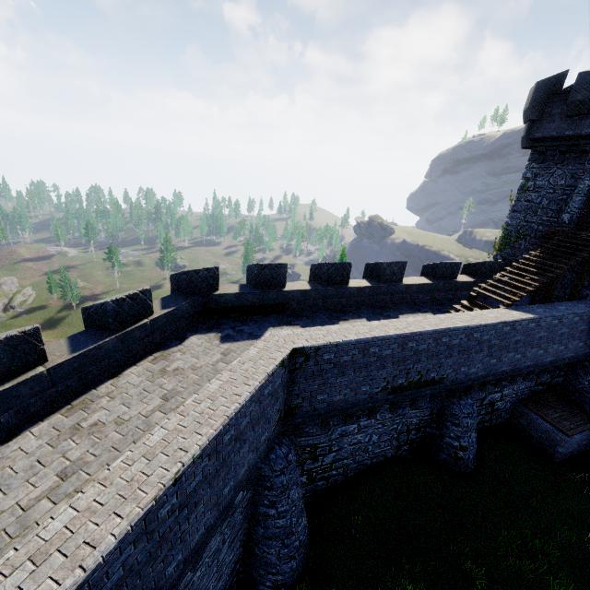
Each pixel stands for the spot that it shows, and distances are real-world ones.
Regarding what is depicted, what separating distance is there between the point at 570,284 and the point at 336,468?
51.1ft

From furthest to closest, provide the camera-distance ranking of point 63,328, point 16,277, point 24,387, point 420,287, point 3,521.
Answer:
point 16,277 → point 63,328 → point 420,287 → point 24,387 → point 3,521

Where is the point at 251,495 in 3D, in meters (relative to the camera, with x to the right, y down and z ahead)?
(-1.38, 6.31, 9.28)

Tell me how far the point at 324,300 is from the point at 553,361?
11.1 metres

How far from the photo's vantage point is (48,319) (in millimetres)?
62875

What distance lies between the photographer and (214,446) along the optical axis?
17.5 ft

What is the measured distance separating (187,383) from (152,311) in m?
2.61

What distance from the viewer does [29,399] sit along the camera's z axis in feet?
20.2

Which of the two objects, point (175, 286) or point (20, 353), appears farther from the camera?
point (175, 286)

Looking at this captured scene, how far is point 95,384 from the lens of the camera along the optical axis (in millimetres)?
7484

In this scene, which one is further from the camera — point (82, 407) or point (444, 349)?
point (444, 349)

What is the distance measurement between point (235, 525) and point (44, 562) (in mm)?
6550

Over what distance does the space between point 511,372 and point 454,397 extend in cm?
300

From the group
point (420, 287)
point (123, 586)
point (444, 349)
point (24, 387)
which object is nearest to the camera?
point (123, 586)

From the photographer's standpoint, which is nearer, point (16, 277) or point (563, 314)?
point (563, 314)

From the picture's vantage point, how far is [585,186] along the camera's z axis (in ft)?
48.7

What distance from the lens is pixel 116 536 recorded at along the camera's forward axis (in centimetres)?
369

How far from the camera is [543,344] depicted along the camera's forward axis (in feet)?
42.0

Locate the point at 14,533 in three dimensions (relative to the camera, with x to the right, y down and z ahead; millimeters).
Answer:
(-4245, 3604, 4461)

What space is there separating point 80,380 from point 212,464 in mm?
4162

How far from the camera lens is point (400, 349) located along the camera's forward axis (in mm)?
9633

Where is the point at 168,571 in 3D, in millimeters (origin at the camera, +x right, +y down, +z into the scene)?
(-2115, 4607, 4922)

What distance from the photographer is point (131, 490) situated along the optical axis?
420 centimetres
